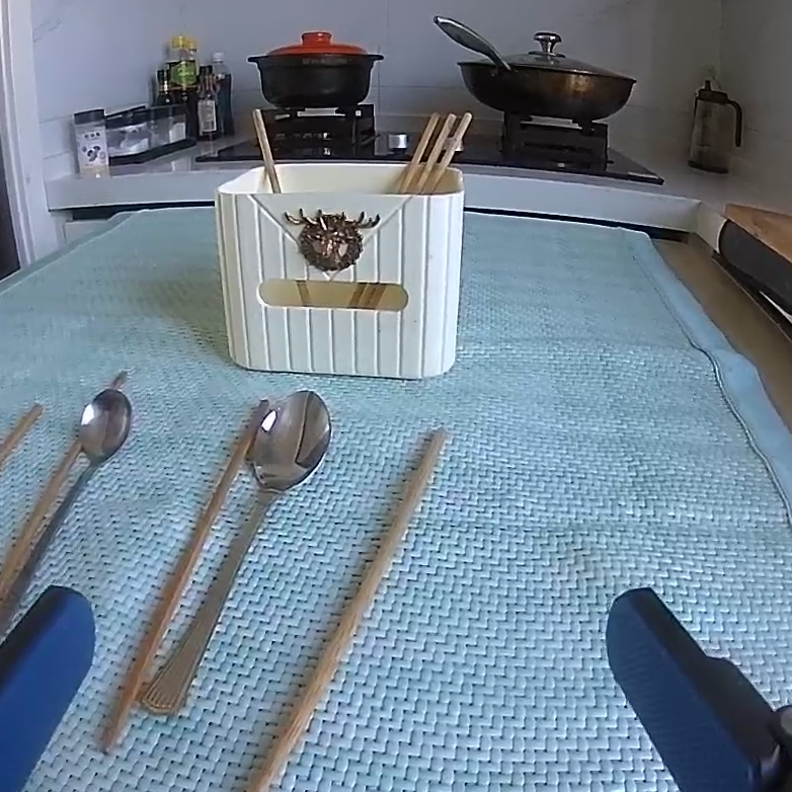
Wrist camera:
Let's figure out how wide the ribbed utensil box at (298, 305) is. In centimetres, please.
15.4 cm

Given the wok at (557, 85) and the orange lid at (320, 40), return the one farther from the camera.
the orange lid

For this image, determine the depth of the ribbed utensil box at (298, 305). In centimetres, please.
39.9 cm

